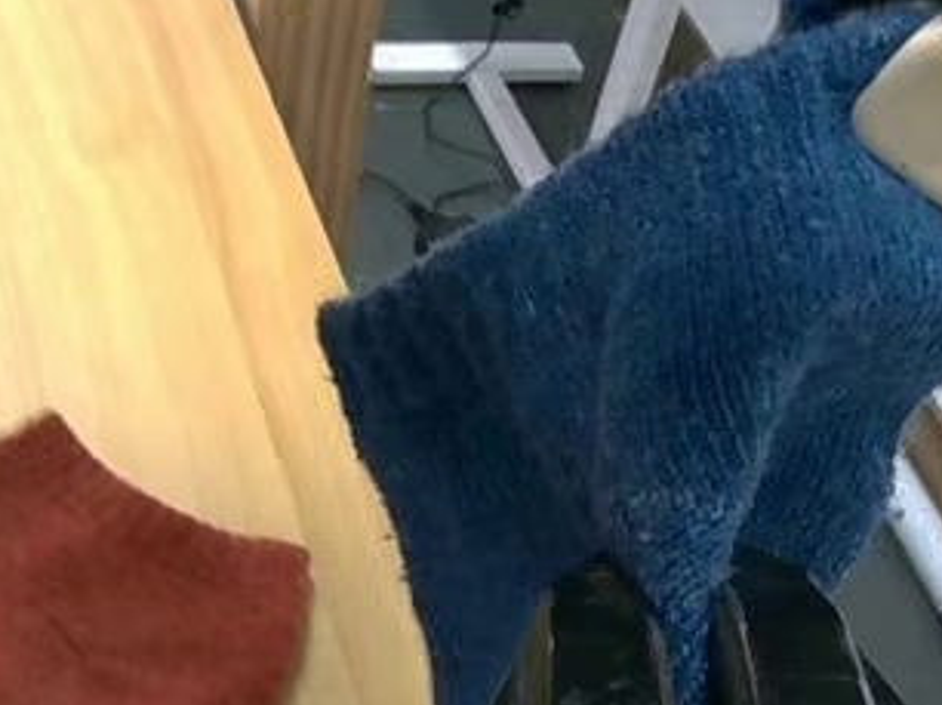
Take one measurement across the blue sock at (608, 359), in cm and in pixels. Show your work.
Physical size: about 4.9 cm
Endpoints: (427, 260), (883, 509)
Size in pixels = sqrt((883 - 427)^2 + (509 - 260)^2) = 520 px
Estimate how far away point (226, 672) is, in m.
0.256
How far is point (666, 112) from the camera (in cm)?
9.9
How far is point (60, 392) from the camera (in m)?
0.300
